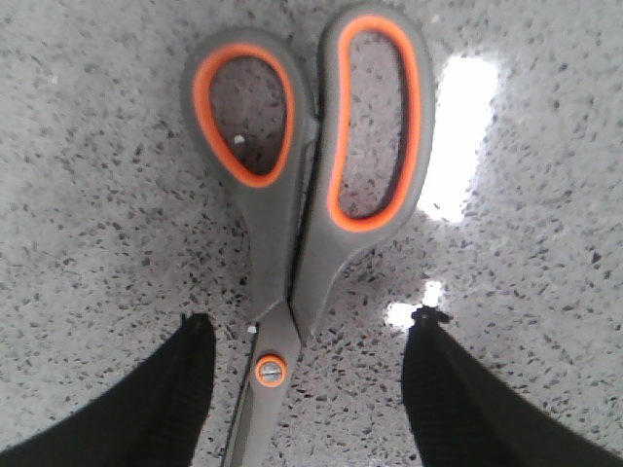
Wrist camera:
The off-center distance of the scissors at x=274, y=226 from the gripper centerline is 0.011 metres to the left.
The approach-axis offset between the TCP and the scissors at x=274, y=226 is 0.044 metres.
